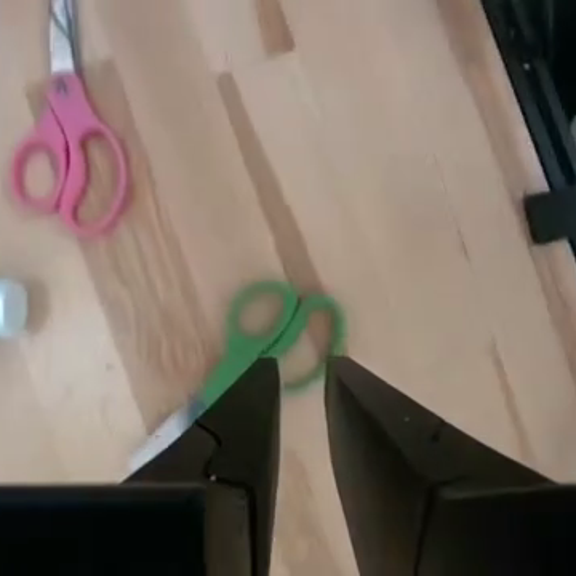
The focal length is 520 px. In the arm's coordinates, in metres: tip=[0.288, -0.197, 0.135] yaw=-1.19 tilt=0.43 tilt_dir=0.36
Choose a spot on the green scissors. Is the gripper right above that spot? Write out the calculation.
Green scissors: at (248, 346)
Spot straight below the gripper: (280, 356)
Gap right in the image ~ -0.015 m
Gap up in the image ~ 0.005 m
Image right, in the arm's axes = (cos(yaw), sin(yaw)) = (cos(-1.19), sin(-1.19)) = (0.372, -0.928)
Image up, in the arm's axes = (-sin(yaw), cos(yaw)) = (0.928, 0.372)
Move = gap right * image right + gap up * image up = -0.015 * (0.372, -0.928) + 0.005 * (0.928, 0.372) = (-0.001, 0.016) m
New position = tip + move = (0.288, -0.197) + (-0.001, 0.016) = (0.287, -0.181) m
Length of the move = sqrt((-0.001)**2 + 0.016**2) = 0.016 m
Lined up (within 0.02 m)? 0.016 < 0.02, so yes
